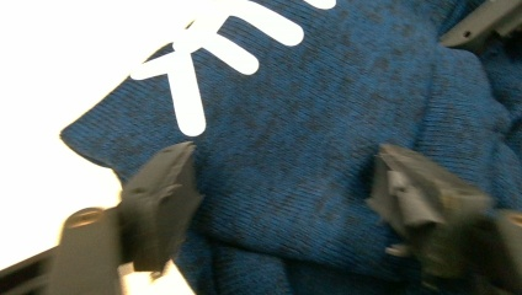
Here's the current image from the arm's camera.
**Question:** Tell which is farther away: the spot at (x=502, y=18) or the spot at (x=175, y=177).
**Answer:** spot at (x=502, y=18)

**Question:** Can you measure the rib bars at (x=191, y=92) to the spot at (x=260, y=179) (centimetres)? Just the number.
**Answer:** 5.0

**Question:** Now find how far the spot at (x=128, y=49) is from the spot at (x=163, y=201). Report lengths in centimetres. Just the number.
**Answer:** 13.4

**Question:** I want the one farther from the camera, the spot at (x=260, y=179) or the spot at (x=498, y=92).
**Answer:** spot at (x=498, y=92)

